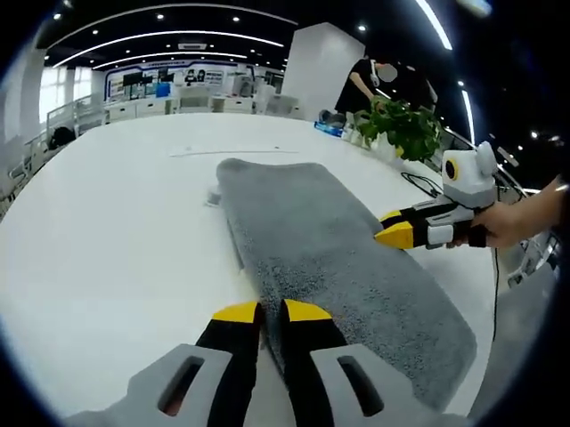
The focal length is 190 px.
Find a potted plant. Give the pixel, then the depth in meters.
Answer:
[405, 124], 0.518 meters

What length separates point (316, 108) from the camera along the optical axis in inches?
106.11

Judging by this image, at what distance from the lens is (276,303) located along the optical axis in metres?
0.11

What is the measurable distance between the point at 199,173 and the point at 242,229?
0.510 ft

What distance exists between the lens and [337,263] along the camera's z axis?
0.15 meters

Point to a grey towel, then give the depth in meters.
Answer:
(329, 240), 0.171 meters

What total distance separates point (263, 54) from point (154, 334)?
22.105ft

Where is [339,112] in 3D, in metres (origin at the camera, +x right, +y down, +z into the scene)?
(0.538, -0.924, 1.435)

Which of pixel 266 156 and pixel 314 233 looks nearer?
pixel 314 233

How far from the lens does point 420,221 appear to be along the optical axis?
17.2 cm

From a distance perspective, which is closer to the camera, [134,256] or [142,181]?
[134,256]

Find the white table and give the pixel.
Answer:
(107,222)

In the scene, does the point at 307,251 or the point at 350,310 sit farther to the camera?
the point at 307,251

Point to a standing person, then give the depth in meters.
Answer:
(365, 76), 1.189 meters

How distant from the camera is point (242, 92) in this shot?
2712 mm

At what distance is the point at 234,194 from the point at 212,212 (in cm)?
3.3

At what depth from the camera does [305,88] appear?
275.8 cm

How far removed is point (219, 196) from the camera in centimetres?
22.5

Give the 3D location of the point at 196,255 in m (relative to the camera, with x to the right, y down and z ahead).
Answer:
(-0.071, 0.033, 0.149)

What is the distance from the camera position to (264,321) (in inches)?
4.13

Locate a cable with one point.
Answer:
[419,178]

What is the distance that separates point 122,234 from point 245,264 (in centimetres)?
13.2
